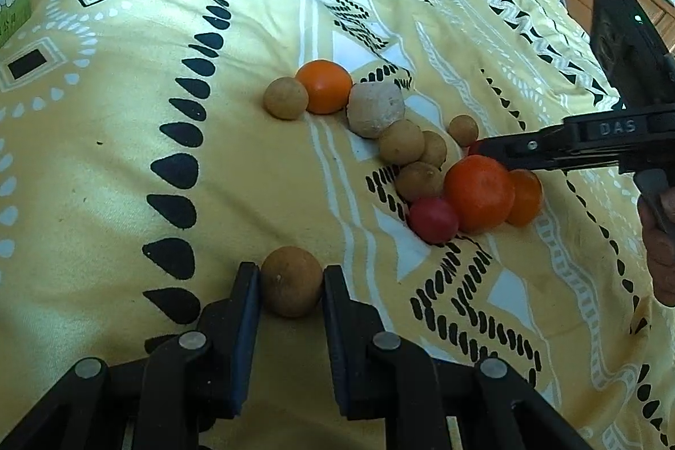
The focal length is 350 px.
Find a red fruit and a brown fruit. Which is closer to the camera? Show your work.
Red fruit: at (431, 216), depth ≈ 16.4 cm
Brown fruit: at (291, 273), depth ≈ 10.6 cm
Compare the depths: 10.6 < 16.4
Closer: brown fruit
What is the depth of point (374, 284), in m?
0.124
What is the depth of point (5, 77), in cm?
11.9
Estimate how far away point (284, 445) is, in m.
0.077
